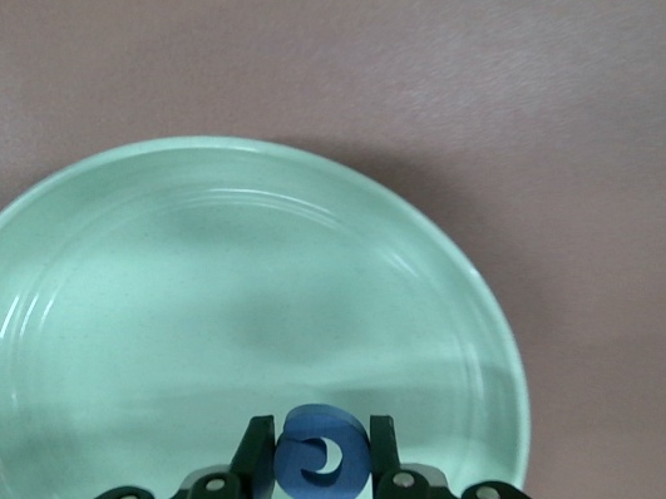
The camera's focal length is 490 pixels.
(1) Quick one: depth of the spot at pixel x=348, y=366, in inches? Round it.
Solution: Depth: 7 in.
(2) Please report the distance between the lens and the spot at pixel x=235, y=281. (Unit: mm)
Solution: It's roughly 169 mm from the lens.
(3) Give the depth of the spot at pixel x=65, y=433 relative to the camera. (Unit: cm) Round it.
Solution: Its depth is about 19 cm.
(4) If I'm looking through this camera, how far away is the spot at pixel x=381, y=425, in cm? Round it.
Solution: 15 cm.
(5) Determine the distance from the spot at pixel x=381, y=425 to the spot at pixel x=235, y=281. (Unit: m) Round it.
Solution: They're about 0.07 m apart.
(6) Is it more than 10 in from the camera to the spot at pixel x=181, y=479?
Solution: No.
